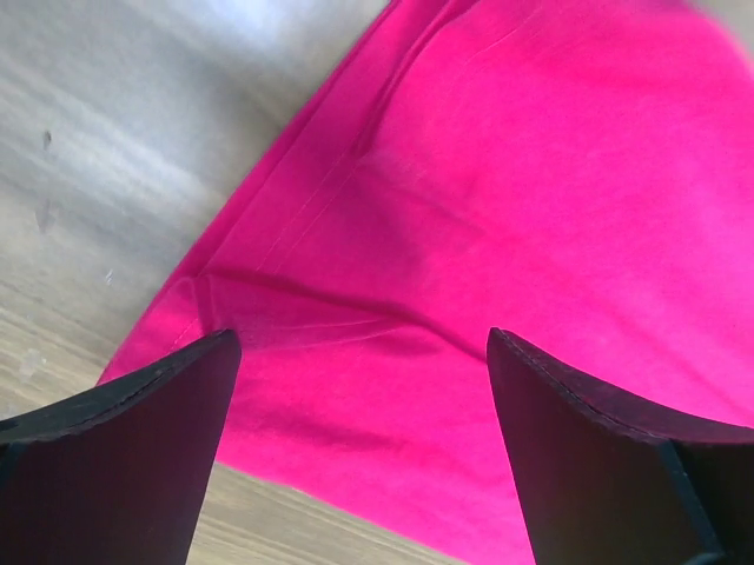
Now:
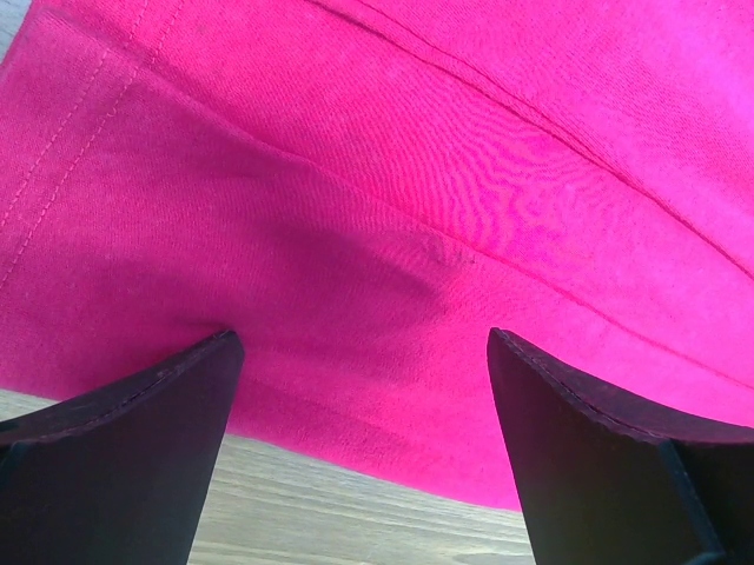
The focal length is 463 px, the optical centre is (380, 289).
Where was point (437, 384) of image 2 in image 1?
[440, 442]
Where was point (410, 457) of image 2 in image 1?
[405, 493]
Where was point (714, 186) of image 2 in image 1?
[720, 323]
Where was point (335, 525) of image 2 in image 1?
[332, 533]
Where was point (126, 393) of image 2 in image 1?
on the gripper
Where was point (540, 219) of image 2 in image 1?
[554, 328]
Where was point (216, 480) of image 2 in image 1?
[246, 479]
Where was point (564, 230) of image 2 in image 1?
[574, 339]
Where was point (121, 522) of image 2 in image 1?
on the gripper
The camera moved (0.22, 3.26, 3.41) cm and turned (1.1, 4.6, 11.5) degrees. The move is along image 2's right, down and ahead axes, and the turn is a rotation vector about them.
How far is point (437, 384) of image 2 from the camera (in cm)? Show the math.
Match in image 1: (440, 442)
Lens distortion: small
With the camera's turn undone = (440, 442) rotated by (-1.1, -4.6, -11.5) degrees = (433, 439)
Disparity in y = 439 - 384 = 55 px
Pixels from centre = 439 - 289 = 150 px
Depth = (focal length × move down - pixels from centre × move ahead) / disparity = (463 × 3.26 - 150 × 3.41) / 55 = (1509.38 - 511.5) / 55 = 997.88 / 55 = 18.1 cm
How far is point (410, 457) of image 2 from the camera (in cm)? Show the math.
Match in image 1: (405, 493)
Lens distortion: small
With the camera's turn undone = (405, 493) rotated by (-1.1, -4.6, -11.5) degrees = (409, 497)
Disparity in y = 497 - 457 = 40 px
Pixels from centre = 497 - 289 = 208 px
Depth = (focal length × move down - pixels from centre × move ahead) / disparity = (463 × 3.26 - 208 × 3.41) / 40 = (1509.38 - 709.28) / 40 = 800.1 / 40 = 20.0 cm
